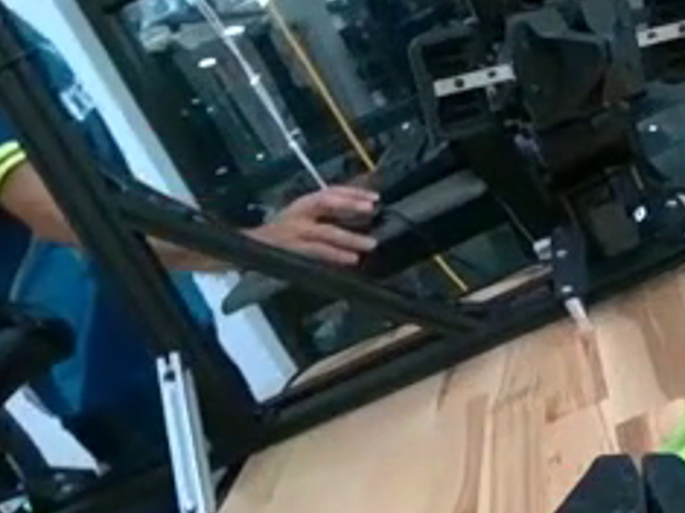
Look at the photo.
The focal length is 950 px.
1. What's the camera depth reading for point (316, 421)?
816 millimetres
2. ok so point (569, 409) and point (120, 243), which one is further away from the camera in this shot
Point (120, 243)
3. please estimate depth for point (502, 112)
601 millimetres
4. Tell me the distance from the viewpoint to point (123, 193).
808 millimetres
5. Would you say point (106, 164) lies more than 400 millimetres from where the camera is? Yes or no?
Yes
